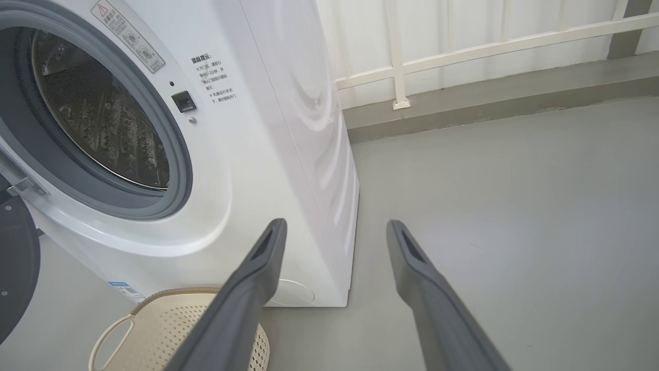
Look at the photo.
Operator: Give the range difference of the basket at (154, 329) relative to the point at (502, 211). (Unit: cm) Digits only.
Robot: -8
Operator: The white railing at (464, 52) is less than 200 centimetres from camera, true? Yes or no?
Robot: yes
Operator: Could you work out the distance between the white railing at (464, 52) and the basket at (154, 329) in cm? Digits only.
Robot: 117
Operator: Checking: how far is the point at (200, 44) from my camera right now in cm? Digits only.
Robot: 22
